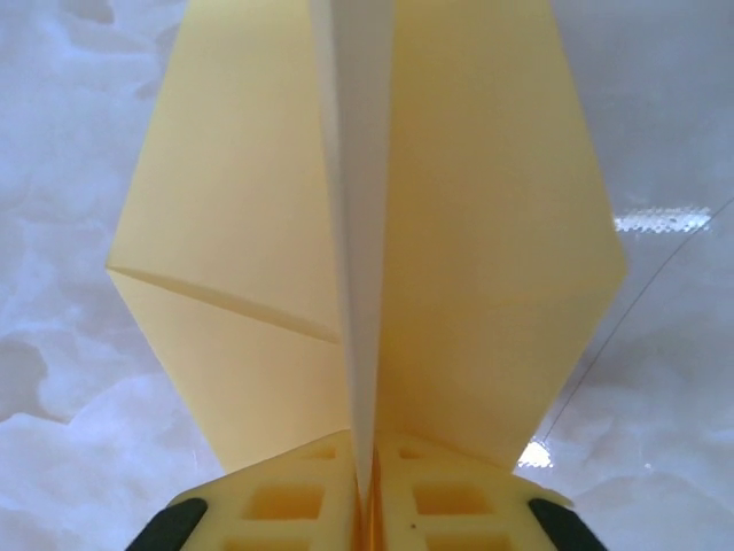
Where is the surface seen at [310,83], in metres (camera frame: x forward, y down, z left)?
(0.101, -0.044, 0.013)

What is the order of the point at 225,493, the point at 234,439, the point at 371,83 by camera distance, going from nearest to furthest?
1. the point at 225,493
2. the point at 371,83
3. the point at 234,439

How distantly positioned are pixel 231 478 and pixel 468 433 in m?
0.056

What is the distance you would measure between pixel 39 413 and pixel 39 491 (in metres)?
0.027

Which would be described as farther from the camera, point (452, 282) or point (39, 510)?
point (39, 510)

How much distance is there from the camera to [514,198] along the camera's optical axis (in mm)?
98

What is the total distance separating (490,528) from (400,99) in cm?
8.3

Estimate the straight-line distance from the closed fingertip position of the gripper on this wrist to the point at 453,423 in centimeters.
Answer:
2.2

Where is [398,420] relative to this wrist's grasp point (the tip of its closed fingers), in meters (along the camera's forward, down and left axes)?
(0.012, -0.003, -0.007)

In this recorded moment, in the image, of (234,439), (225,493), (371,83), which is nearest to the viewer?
(225,493)

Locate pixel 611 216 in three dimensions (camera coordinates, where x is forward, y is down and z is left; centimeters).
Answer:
(9.2, -1.3, -5.0)

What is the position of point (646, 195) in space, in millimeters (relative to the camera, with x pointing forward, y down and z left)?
(95, -18, -60)

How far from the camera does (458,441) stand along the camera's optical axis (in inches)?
4.09

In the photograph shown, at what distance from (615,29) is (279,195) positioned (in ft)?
0.260

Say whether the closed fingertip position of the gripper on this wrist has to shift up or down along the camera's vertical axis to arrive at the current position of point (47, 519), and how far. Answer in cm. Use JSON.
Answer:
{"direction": "down", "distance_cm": 3.9}

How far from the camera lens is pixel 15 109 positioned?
0.373 ft

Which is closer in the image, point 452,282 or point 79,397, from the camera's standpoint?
point 452,282

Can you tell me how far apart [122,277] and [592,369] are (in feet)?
0.392

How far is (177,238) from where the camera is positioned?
113mm

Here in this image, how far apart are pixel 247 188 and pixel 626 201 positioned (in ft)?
0.281

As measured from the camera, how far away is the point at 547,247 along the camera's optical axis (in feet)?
0.317

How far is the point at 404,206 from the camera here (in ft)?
0.336

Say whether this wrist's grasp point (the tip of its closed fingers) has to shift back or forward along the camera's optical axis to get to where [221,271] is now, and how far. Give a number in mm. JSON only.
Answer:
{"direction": "forward", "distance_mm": 18}

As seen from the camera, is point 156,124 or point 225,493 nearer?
point 225,493

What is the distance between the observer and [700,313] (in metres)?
0.098

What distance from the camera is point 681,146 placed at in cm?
9.2

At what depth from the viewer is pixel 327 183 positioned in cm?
10.4
